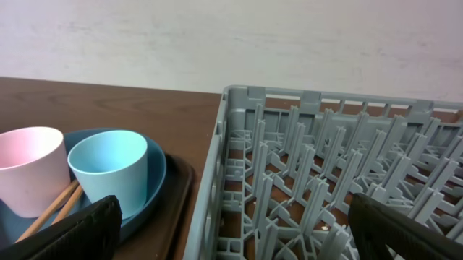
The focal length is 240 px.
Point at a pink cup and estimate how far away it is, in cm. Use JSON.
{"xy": [34, 170], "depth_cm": 22.7}
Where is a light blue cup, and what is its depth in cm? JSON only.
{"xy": [106, 158], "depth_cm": 27.8}
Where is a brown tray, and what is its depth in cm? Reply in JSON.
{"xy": [147, 245], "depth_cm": 24.5}
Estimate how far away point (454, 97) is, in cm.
58.6
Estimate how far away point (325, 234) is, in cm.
25.8
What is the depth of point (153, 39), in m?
0.560
